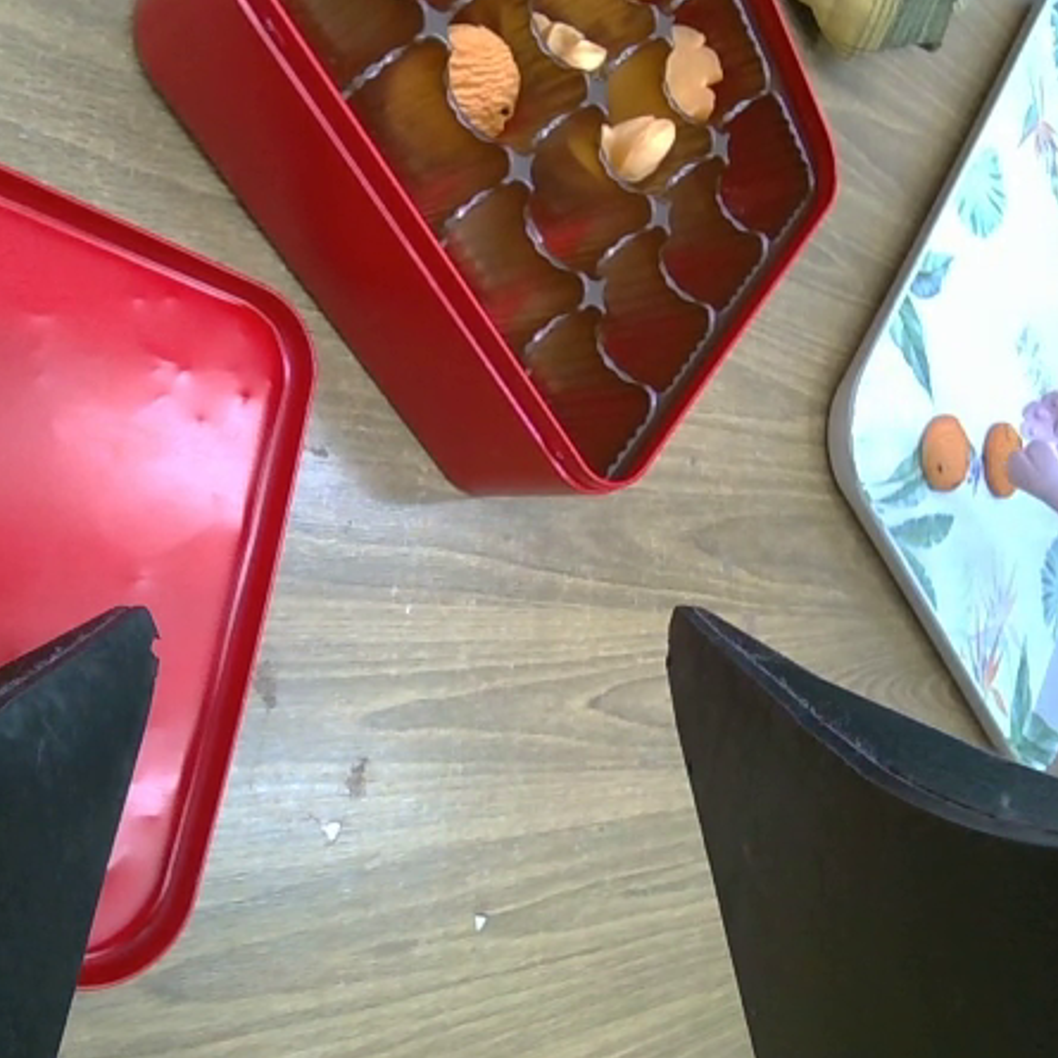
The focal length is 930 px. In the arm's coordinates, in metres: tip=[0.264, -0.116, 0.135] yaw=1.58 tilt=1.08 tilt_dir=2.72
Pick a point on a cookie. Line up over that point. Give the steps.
Cookie: pixel (947, 445)
Going straight down, the gripper lands at: (142, 604)
Error right in the image ≈ 0.428 m
Error up in the image ≈ 0.072 m
Image right, in the arm's axes = (cos(yaw), sin(yaw)) = (cos(1.58), sin(1.58)) = (-0.009, 1.000)
Image up, in the arm's axes = (-sin(yaw), cos(yaw)) = (-1.000, -0.009)
Move = error right × image right + error up × image up = 0.428 × (-0.009, 1.000) + 0.072 × (-1.000, -0.009) = (-0.076, 0.427) m
Target = tip + move = (0.264, -0.116) + (-0.076, 0.427) = (0.188, 0.311) m
Length of the move = √((-0.076)² + 0.427²) = 0.434 m
Lined up before moving (within 0.02 m)? 0.434 ≥ 0.02, so no
